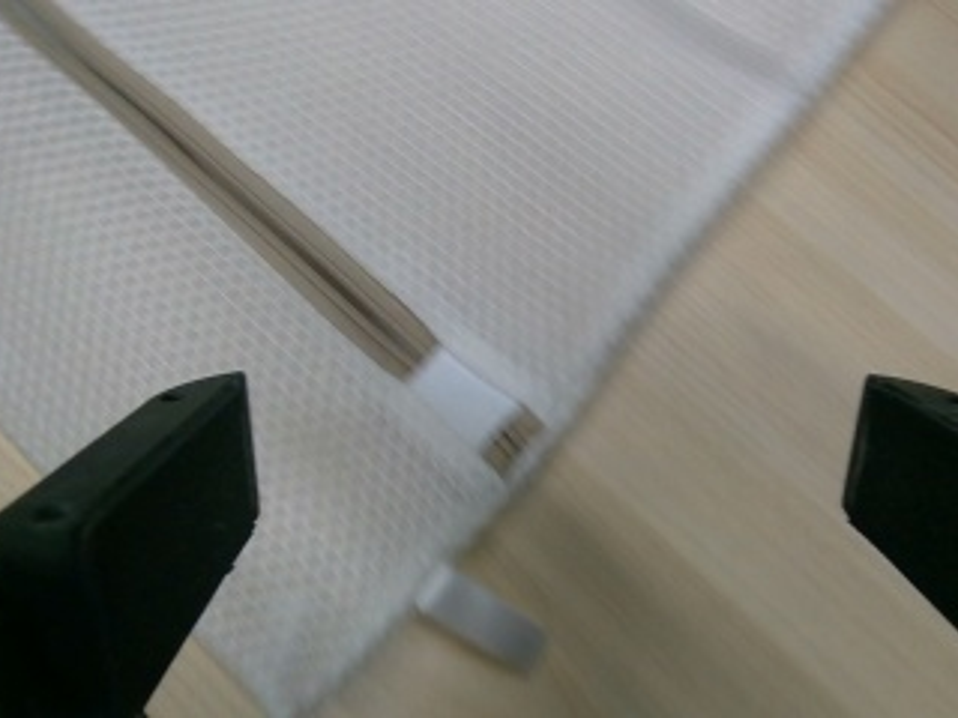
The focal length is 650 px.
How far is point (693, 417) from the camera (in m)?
0.156
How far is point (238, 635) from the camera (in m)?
0.147
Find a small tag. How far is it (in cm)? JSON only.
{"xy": [480, 617], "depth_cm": 14.8}
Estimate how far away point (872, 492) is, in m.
0.091
